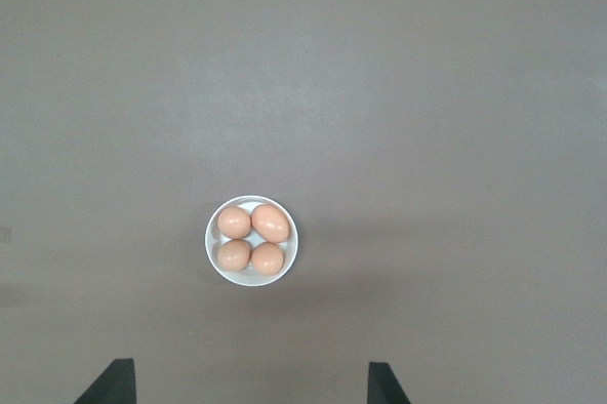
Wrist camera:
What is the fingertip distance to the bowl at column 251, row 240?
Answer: 38.2 cm
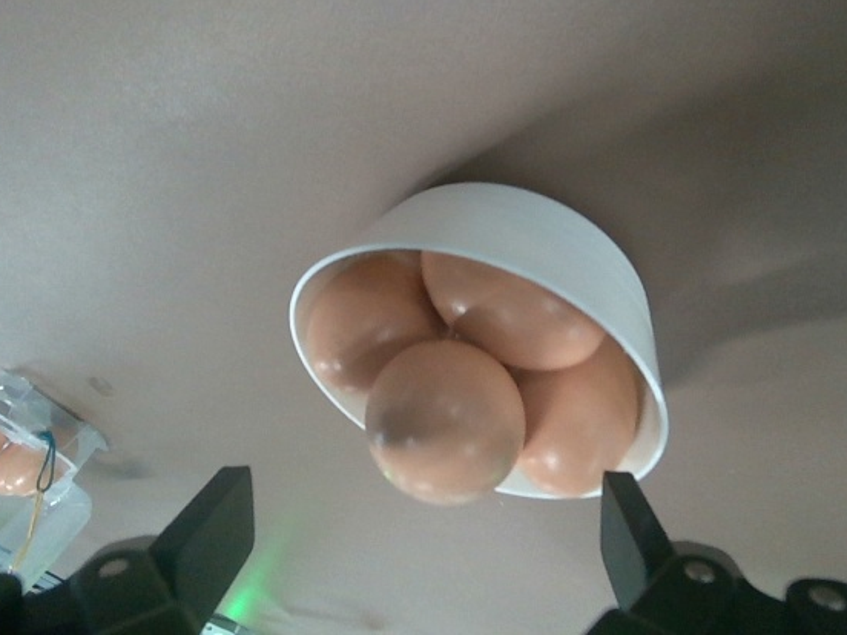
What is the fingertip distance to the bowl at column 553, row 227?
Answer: 7.8 cm
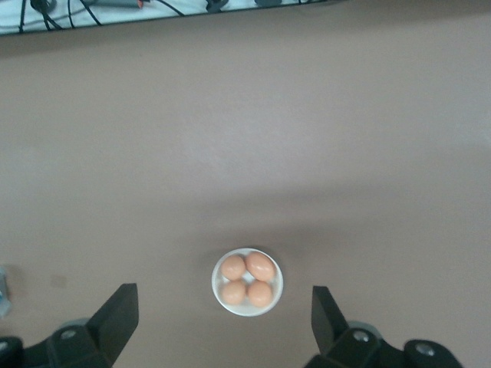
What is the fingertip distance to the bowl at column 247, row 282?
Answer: 39.0 cm
